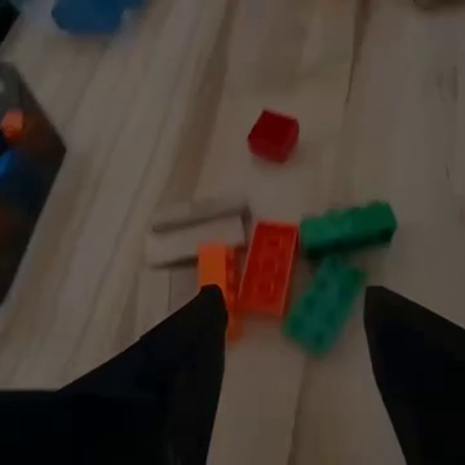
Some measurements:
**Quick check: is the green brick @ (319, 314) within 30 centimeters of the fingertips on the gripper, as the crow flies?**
yes

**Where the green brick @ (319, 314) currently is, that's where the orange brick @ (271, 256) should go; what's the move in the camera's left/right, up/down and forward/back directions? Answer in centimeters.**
3.1 centimeters right, 3.7 centimeters down, 1.7 centimeters back

